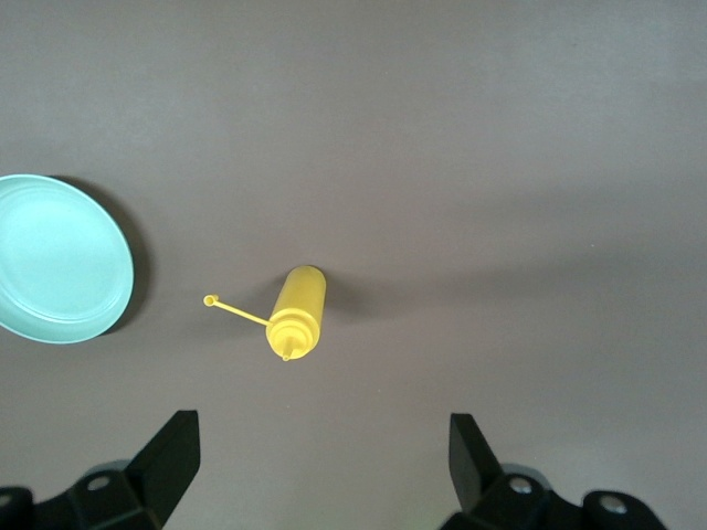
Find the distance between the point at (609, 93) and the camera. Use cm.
I'd say 45.2 centimetres.
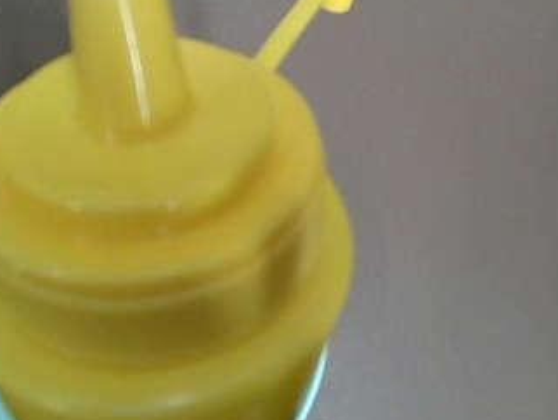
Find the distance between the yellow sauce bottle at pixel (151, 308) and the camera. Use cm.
I'd say 11.3 centimetres.
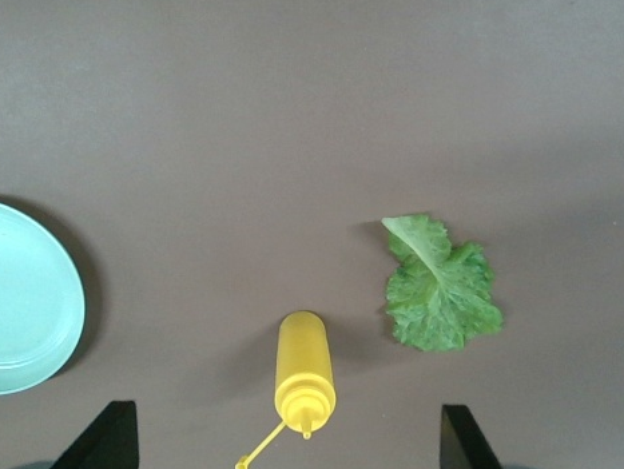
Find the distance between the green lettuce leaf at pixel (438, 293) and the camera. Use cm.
I'd say 51.3 centimetres.
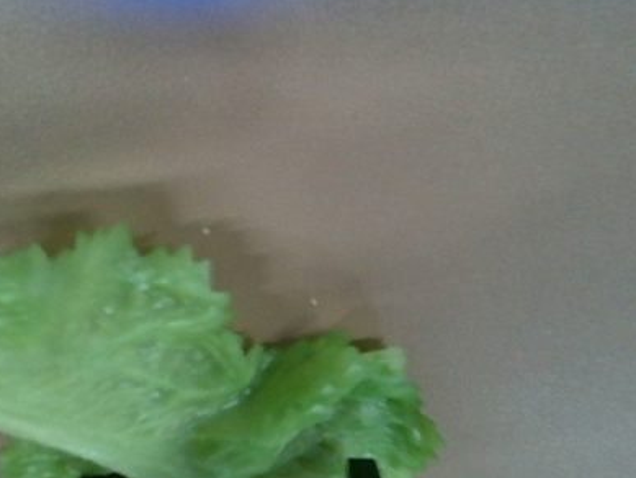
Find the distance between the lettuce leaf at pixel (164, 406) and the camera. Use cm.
I'd say 11.8 centimetres.
